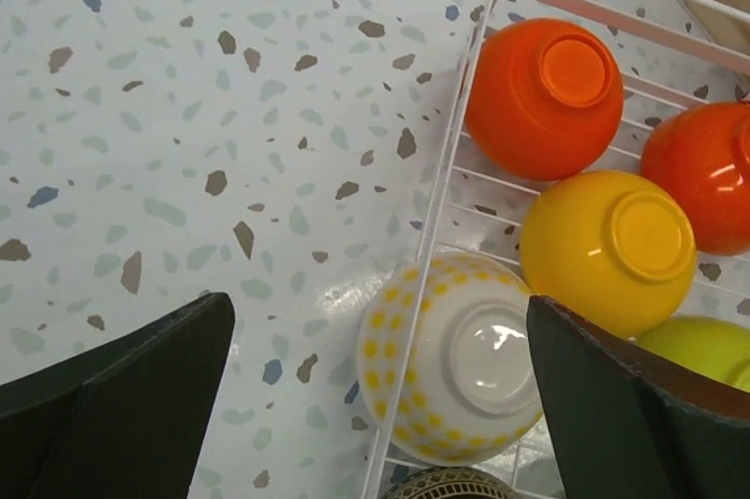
Imagine someone sliding the dish rack @ (478, 205) over to the orange-red bowl @ (733, 162). Right or left, in the image?
Right.
Tell me if the fingertips are on the left or right side of the lime green bowl @ (721, 352) as seen in the image.
Left.
The lime green bowl @ (721, 352) doesn't move. Which direction in the frame, up or down, does the orange-red bowl @ (733, 162) have to travel to reach it?
Down.
